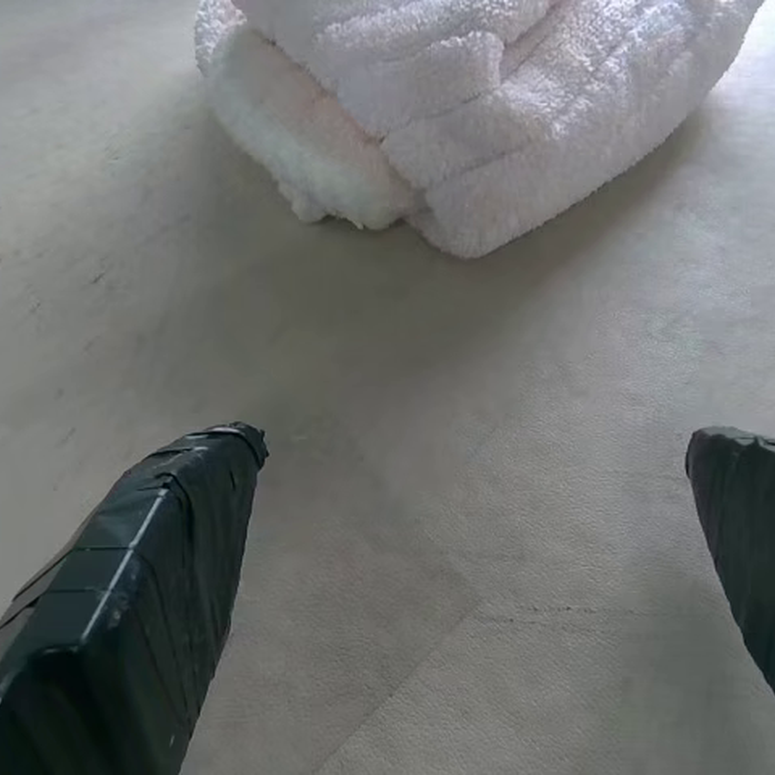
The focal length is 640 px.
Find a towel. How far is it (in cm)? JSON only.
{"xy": [473, 117], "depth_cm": 11.8}
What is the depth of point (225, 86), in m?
0.147
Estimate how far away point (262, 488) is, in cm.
11.1
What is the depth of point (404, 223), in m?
0.148
